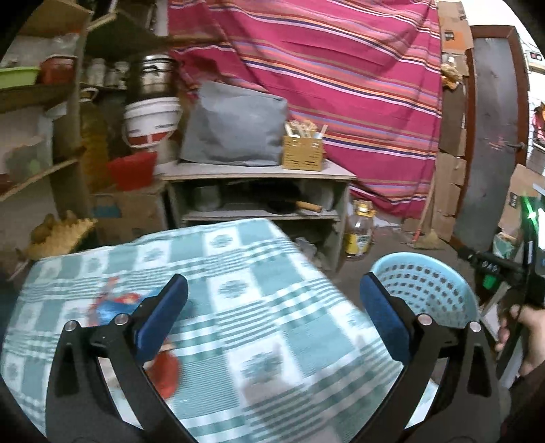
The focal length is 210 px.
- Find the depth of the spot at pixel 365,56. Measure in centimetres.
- 86.9 centimetres
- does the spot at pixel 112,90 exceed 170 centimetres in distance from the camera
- No
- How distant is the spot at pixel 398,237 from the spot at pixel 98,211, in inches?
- 73.8 inches
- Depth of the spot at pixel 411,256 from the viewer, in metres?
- 0.380 metres
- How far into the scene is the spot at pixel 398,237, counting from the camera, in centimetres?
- 143.9 centimetres
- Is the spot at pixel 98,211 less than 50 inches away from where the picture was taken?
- Yes
